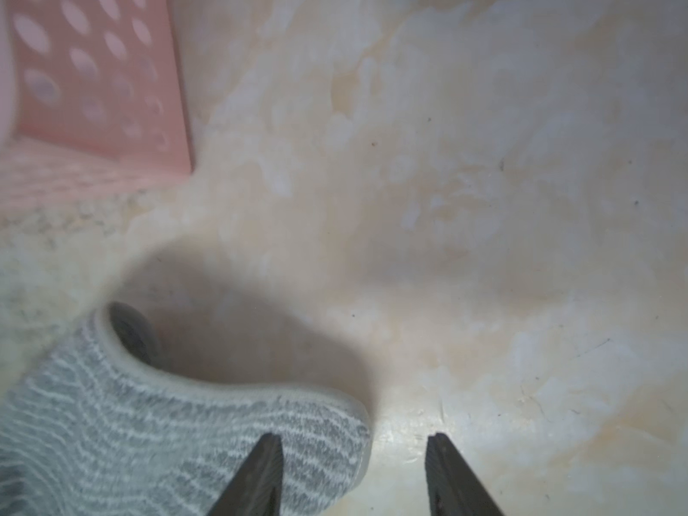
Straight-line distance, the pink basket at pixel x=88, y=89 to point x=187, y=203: 6.5 cm.
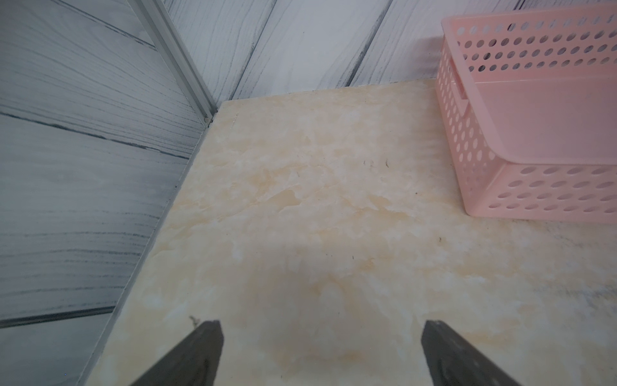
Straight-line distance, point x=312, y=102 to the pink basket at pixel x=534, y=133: 29.7 cm.
